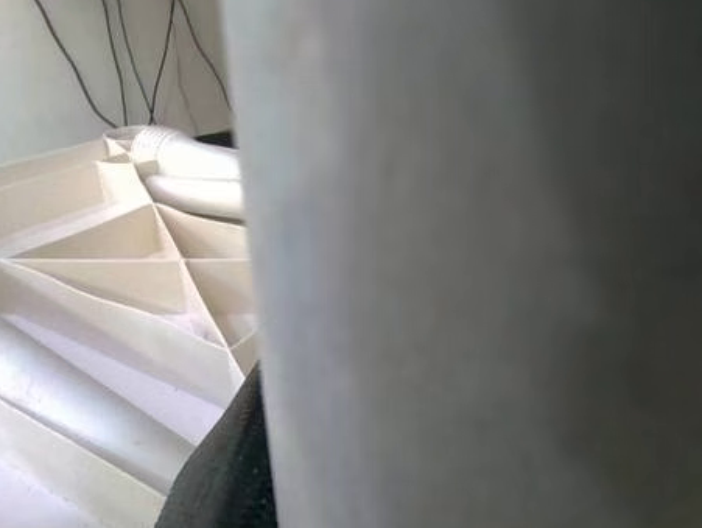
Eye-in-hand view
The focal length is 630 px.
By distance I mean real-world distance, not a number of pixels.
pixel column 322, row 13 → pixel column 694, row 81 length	3cm
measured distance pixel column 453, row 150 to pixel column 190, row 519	4cm
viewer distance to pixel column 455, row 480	6cm
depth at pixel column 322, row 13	5cm
